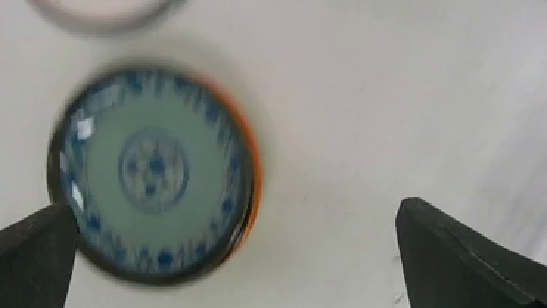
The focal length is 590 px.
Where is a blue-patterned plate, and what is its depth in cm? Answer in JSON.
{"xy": [151, 165], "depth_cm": 39.7}
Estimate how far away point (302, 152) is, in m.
0.392
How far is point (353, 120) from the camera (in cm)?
38.1
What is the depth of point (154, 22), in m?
0.426
